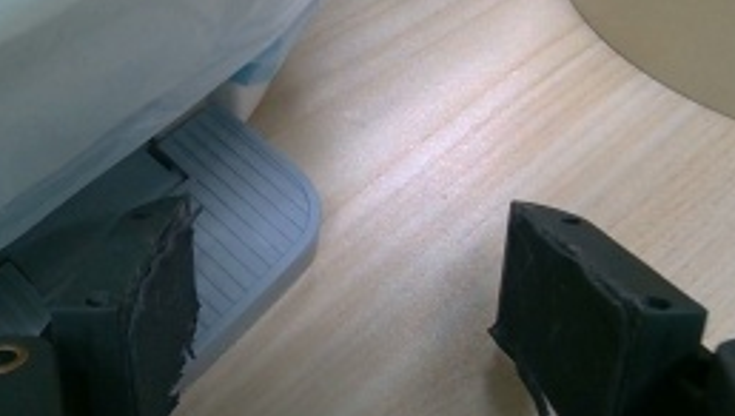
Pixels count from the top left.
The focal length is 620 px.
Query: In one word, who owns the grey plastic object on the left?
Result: Unknown; the photo can't show that.
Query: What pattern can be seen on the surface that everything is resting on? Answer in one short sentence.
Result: It has a light wood grain with streaks running diagonally.
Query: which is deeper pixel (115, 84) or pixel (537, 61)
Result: pixel (537, 61)
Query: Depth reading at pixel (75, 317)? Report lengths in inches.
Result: about 2.5in
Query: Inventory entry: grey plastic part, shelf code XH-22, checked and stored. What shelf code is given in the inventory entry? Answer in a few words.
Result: Shelf code XH-22
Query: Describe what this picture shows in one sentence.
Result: Two dark gripper fingers reach over a pale wooden surface, with a grooved grey plastic object partly under a whitish sheet or bag on the left and the edge of a rounded tan object at the top right.
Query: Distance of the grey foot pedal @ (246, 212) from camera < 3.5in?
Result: no
